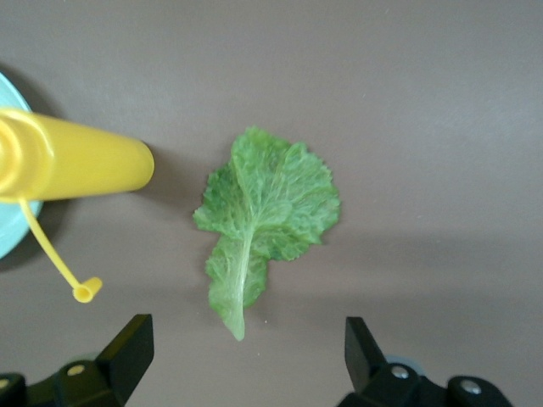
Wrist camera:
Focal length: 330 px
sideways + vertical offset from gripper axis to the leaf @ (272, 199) right: 11 mm, up: 50 mm
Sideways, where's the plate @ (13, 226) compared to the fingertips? left: 216 mm
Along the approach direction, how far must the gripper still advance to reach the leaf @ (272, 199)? around 123 mm
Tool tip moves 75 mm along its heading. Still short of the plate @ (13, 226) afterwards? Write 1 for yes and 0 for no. 1
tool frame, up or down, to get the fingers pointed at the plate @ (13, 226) up
